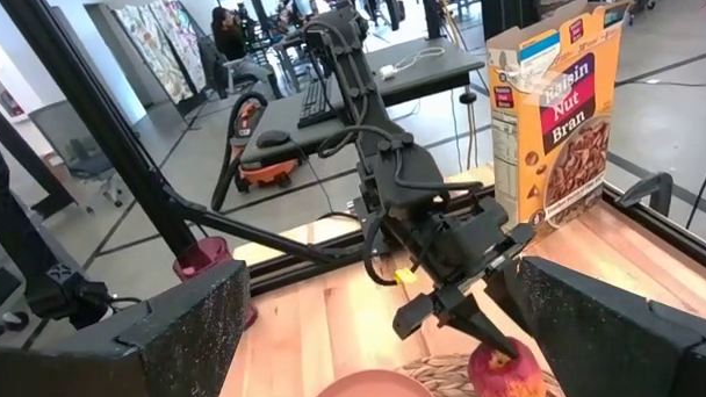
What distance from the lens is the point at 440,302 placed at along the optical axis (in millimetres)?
360

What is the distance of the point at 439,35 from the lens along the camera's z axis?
1450mm

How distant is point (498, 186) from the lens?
0.591 meters

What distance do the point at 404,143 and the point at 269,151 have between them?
2.918 ft

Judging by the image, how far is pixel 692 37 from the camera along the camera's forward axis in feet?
11.645

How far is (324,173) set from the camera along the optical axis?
3.086m

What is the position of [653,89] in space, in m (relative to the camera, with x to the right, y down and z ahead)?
(2.359, -0.854, 2.914)

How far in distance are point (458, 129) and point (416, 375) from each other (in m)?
2.852

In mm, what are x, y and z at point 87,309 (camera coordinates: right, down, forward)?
(-484, 202, 670)

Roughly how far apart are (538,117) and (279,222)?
2.264 metres

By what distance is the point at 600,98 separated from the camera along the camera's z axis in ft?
1.835

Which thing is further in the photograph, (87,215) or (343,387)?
(87,215)

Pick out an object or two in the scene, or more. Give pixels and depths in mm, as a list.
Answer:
- cereal box [555,118]: 526 mm
- apple [508,374]: 366 mm

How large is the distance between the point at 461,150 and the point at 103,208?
368.0 cm

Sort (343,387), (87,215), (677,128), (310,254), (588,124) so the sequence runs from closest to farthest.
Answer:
(343,387), (588,124), (310,254), (677,128), (87,215)

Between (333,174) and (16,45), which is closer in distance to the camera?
(333,174)

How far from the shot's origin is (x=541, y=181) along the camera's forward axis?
0.567 meters

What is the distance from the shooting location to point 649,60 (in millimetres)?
3377
